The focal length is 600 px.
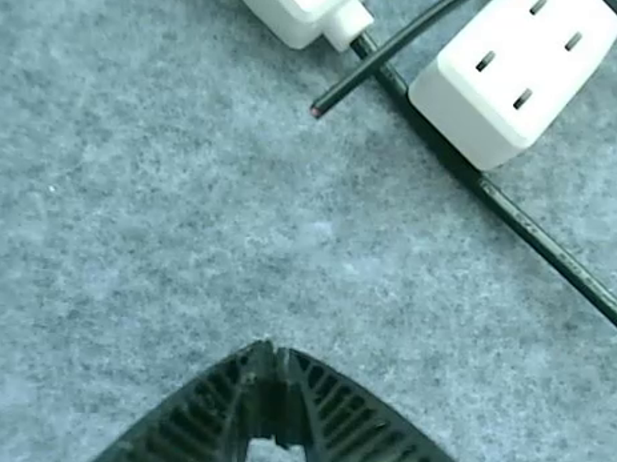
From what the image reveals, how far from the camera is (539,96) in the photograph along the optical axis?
5.47 inches

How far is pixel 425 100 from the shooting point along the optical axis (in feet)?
0.48

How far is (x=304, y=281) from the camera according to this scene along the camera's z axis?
144 millimetres

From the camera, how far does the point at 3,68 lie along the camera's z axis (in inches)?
5.69

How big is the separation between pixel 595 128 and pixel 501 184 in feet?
0.10

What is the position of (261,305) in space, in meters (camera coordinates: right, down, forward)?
(-0.011, 0.018, 0.142)

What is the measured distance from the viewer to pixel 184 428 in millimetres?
96

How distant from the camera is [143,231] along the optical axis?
0.467 ft

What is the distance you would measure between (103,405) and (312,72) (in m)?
0.09

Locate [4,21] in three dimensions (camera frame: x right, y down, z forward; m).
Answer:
(-0.072, -0.049, 0.146)

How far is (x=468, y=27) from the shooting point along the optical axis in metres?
0.14

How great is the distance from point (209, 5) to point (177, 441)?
0.350 feet

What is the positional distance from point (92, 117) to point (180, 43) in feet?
0.09

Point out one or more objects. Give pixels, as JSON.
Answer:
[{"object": "black cable", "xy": [344, 92]}]

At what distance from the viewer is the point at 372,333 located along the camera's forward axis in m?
0.14
